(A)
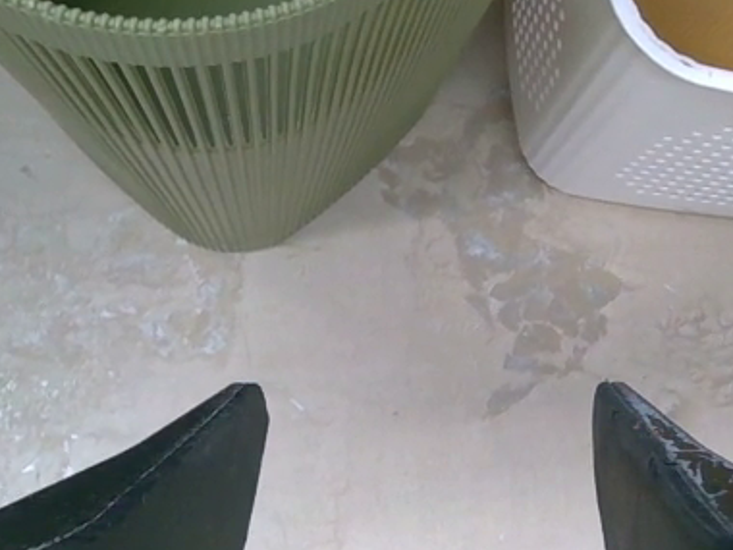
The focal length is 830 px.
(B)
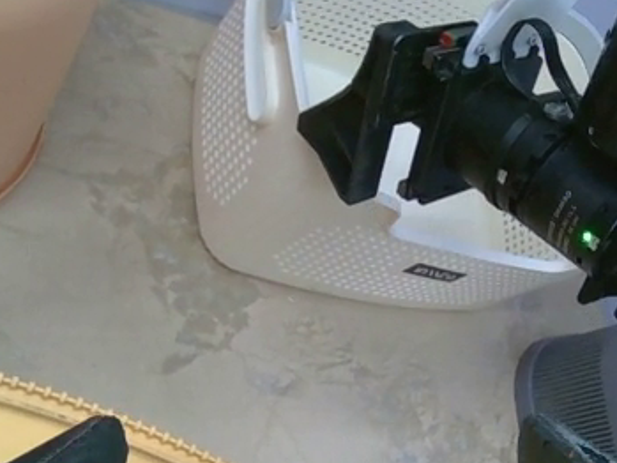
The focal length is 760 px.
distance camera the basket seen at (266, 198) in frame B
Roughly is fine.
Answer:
It's 22 inches away.
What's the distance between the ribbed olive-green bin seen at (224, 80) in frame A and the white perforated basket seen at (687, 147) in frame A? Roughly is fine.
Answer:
10 inches
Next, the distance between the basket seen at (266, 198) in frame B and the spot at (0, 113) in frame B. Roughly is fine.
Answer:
~7 inches
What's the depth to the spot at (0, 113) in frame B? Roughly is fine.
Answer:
Around 18 inches.
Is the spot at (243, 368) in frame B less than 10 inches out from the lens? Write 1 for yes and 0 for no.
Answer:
0
